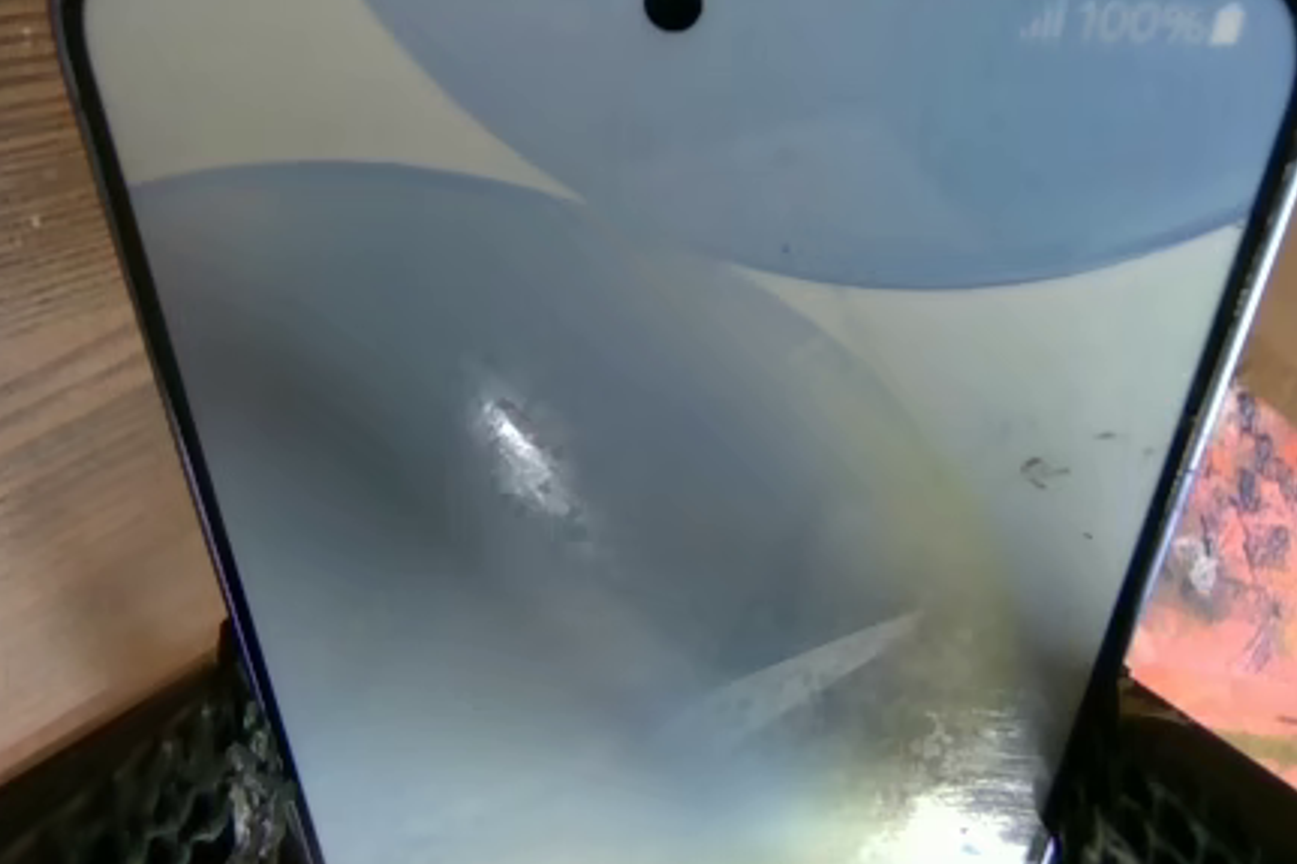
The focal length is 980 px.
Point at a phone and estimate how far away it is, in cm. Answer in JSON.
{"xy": [693, 224], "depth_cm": 6.3}
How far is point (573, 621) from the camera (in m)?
0.081
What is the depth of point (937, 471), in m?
0.073
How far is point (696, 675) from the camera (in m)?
0.084
